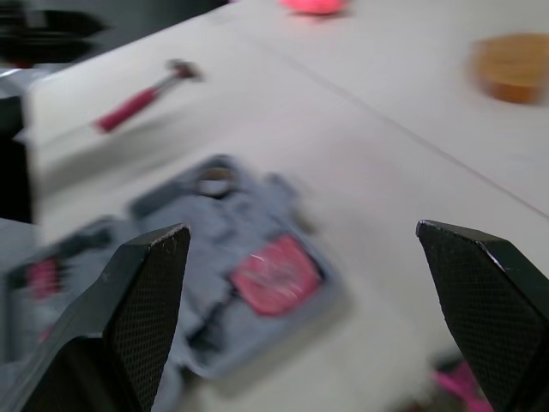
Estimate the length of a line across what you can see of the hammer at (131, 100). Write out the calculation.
Real size ≈ 17.9 cm
Endpoints: (94, 122), (193, 65)
Size in pixels = √((193 − 94)² + (122 − 65)²) = 114 px
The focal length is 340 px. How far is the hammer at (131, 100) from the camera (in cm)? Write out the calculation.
Depth = focal length × real size ÷ size in pixels = 340 × 17.9 ÷ 114 = 53.4 cm
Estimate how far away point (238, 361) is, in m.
0.227
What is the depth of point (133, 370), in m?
0.062
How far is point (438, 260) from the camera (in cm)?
9.1
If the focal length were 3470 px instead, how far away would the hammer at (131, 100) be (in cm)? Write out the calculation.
Depth = focal length × real size ÷ size in pixels = 3470 × 17.9 ÷ 114 = 544.9 cm
